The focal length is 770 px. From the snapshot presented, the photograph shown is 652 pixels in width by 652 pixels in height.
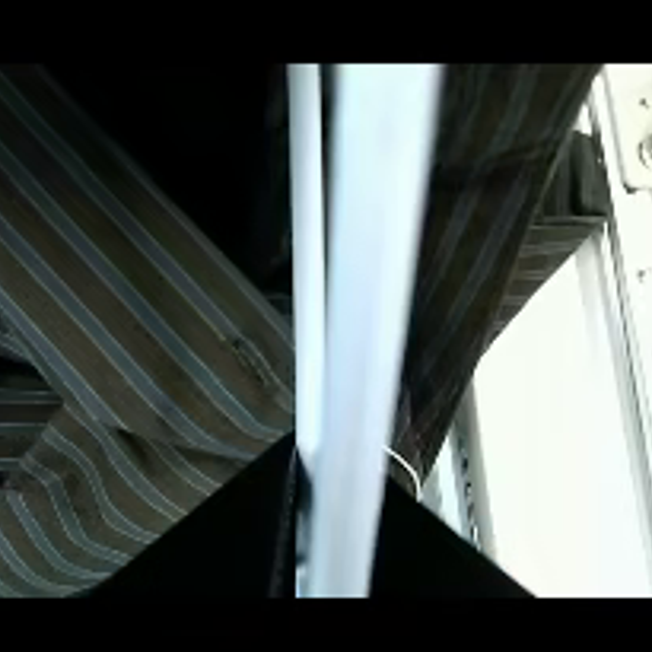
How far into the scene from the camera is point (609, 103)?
1.148 feet

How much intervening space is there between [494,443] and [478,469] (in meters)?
0.013

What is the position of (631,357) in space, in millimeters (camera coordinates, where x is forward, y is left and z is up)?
(351, -138, -14)

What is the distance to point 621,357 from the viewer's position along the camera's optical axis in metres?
0.352

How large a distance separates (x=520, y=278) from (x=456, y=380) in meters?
0.056

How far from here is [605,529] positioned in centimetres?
34.0

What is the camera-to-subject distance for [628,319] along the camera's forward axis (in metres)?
0.352

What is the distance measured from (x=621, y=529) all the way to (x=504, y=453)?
2.58 inches

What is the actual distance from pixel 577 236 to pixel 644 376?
72 mm

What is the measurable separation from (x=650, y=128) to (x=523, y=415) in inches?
5.52

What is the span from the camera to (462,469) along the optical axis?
1.067 ft

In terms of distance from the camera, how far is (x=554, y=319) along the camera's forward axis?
1.136 ft

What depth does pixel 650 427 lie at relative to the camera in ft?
1.142

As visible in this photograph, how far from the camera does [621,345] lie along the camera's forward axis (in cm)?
35.2

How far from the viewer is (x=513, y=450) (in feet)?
1.091

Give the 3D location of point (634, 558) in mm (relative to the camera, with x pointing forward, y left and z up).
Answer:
(342, -136, -103)

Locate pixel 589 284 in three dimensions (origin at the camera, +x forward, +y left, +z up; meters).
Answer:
(0.352, -0.119, 0.019)

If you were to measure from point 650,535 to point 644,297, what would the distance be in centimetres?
10.7
